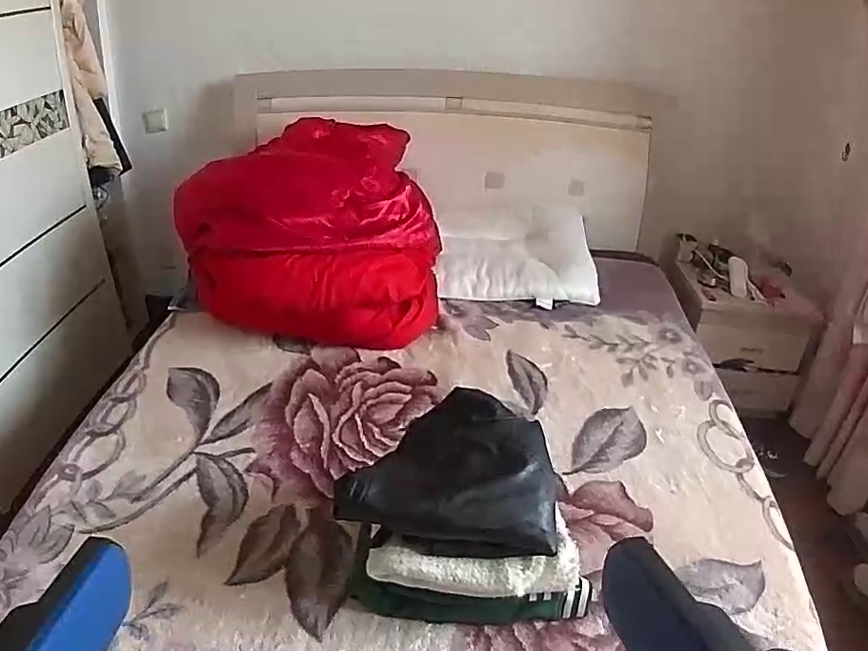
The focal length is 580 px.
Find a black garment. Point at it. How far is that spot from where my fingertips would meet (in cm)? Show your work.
Where the fingertips would meet: at (358, 518), depth ≈ 13.1 cm
Black garment: at (472, 482), depth ≈ 69.7 cm
Forward = object depth − fingertip depth = 69.7 − 13.1 = 56.6 cm
Right of the fingertips ≈ 13.8 cm
Down from the fingertips ≈ 10.8 cm
Straight-line distance = √(forward² + right² + down²) = √(56.6² + 13.8² + 10.8²) = 59.3 cm
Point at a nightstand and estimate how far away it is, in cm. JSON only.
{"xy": [757, 345], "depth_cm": 144.7}
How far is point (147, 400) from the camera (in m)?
1.153
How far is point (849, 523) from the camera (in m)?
1.194
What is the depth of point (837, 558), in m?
1.115
